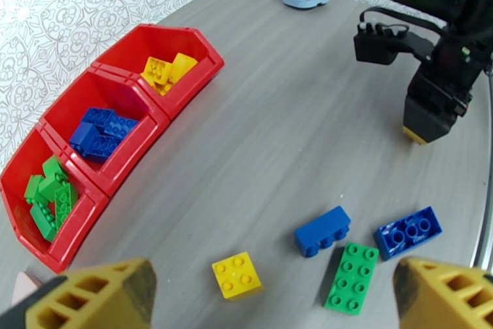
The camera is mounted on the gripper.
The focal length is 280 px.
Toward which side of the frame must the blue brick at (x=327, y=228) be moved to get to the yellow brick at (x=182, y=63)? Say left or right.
left
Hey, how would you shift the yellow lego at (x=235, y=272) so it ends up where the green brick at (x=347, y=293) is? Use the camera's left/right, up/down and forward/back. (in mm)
right 94 / down 23 / back 3
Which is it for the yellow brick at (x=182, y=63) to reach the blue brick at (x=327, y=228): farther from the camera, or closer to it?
closer
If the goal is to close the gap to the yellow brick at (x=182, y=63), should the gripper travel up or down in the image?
up
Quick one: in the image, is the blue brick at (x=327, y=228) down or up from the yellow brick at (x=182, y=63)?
down
